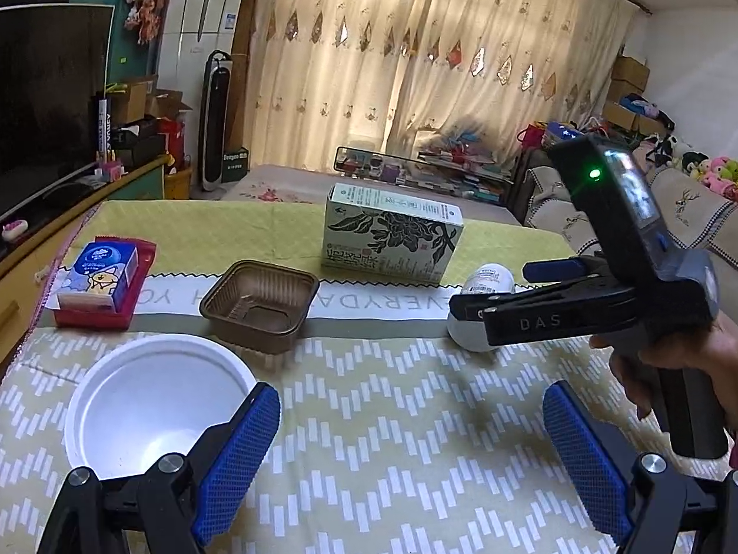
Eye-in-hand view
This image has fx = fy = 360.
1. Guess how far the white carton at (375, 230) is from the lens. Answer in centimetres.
30.6
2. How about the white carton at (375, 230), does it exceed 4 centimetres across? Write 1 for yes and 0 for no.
1
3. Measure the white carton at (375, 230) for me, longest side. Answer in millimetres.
117
